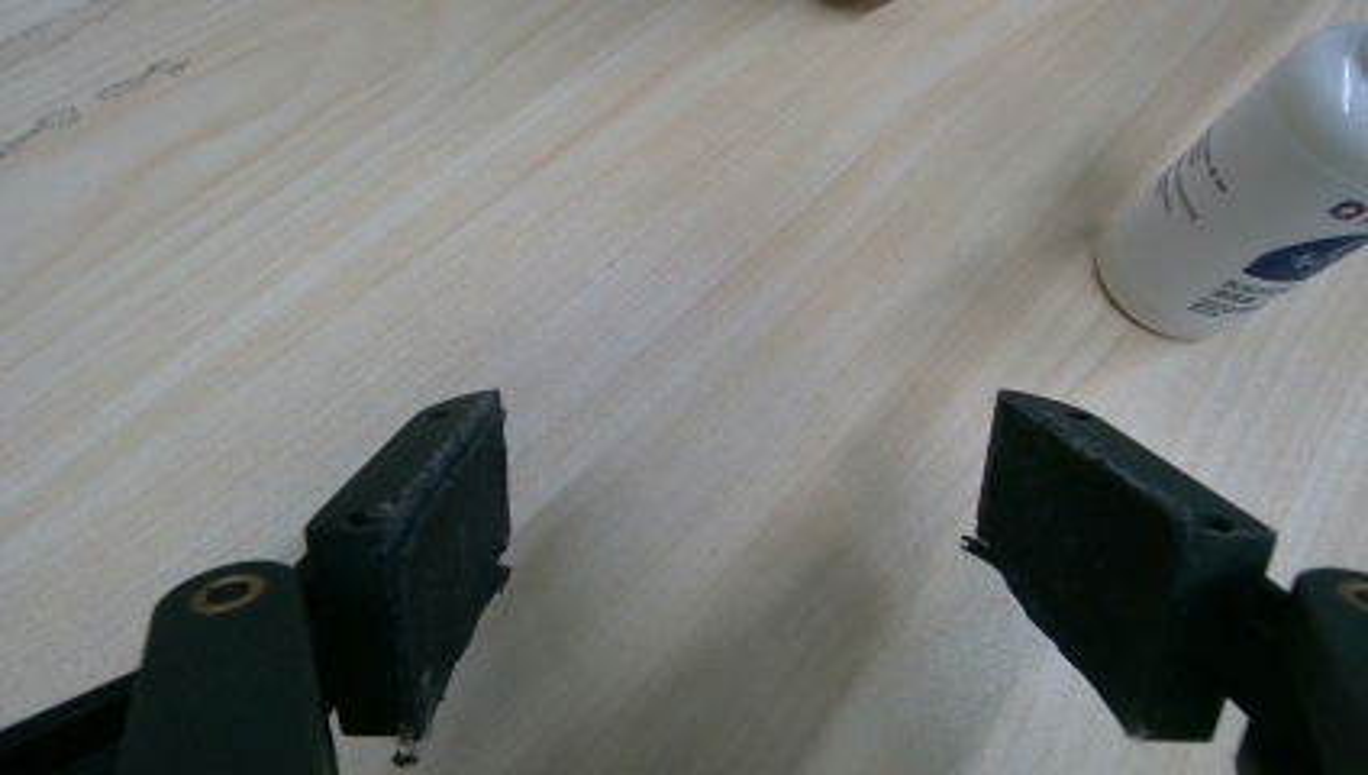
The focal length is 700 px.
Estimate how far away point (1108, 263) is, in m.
0.141
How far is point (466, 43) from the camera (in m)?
0.158
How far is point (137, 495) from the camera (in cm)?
11.3
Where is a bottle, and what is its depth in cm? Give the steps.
Pixel: (1259, 195)
Opposite edges: (1211, 131), (1330, 262)
Size in the image = √((1330 - 1211)² + (262 - 131)²) = 177 px
True size ≈ 2.8 cm
Distance from the camera = focal length · true size / size in the image = 700 · 2.8 / 177 = 11.1 cm
